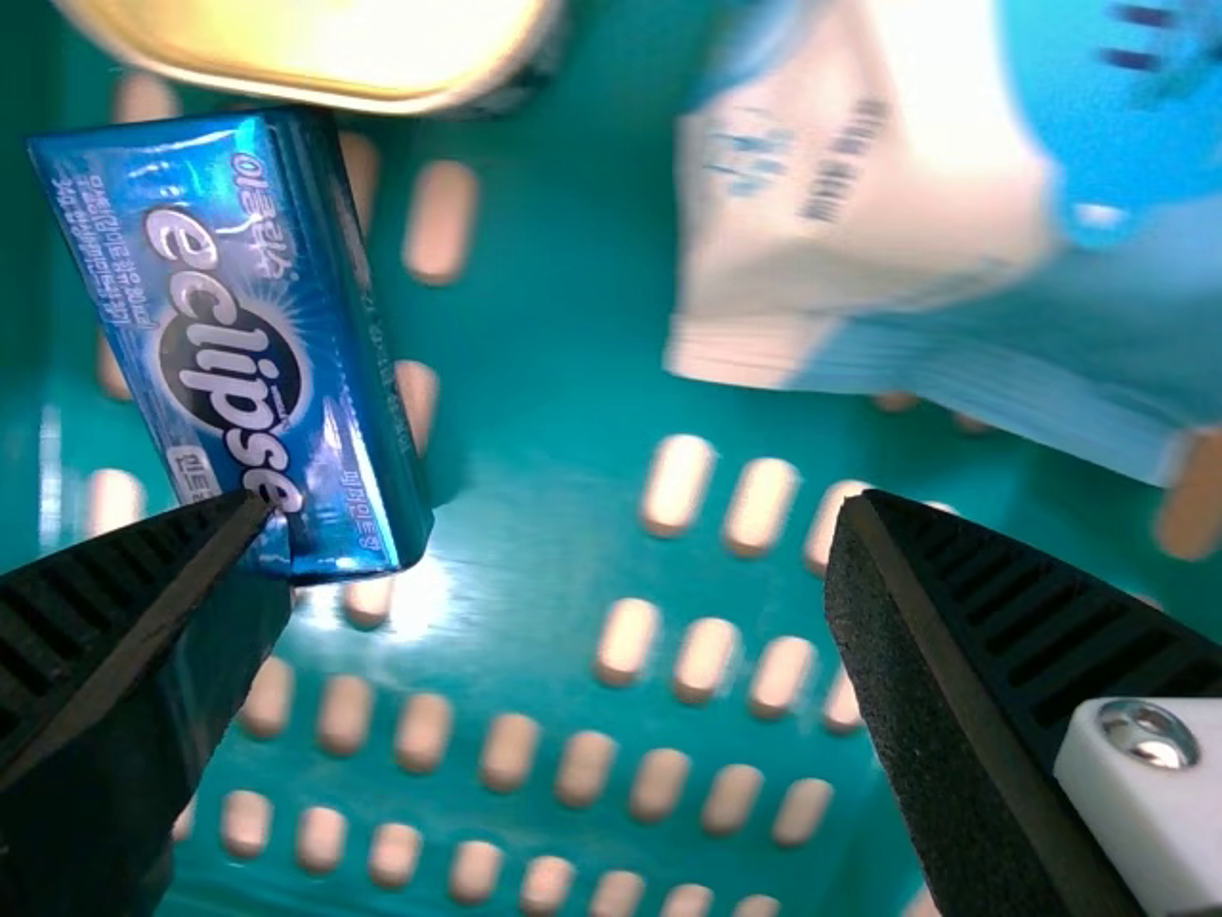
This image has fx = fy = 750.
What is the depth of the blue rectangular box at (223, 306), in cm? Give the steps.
Physical span ≈ 7.2 cm
Endpoints: (176, 121), (293, 578)
Apparent span = √((293 − 176)² + (578 − 121)²) = 472 px
Depth = focal length × physical span / apparent span = 750 × 7.2 / 472 = 11.4 cm
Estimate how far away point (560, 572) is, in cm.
15.7
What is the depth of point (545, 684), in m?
0.166
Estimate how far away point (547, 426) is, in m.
0.148
